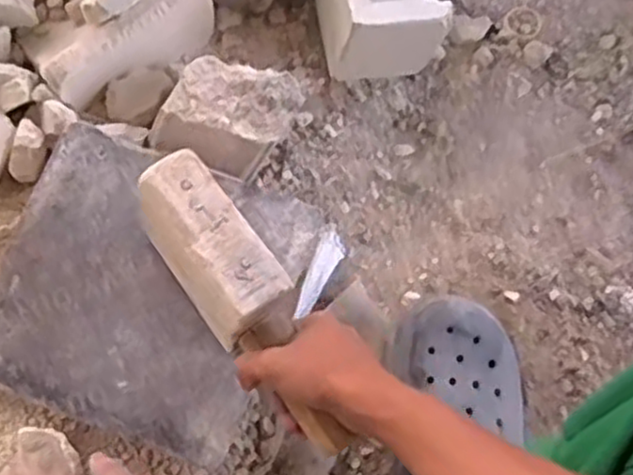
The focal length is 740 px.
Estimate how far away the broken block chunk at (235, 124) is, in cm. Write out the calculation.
Opposite edges: (169, 94), (288, 134)
Real size ≈ 11.5 cm
Apparent size = sqrt((288 - 169)^2 + (134 - 94)^2) = 126 px
Distance from the camera = focal length * real size / apparent size = 740 * 11.5 / 126 = 67.5 cm
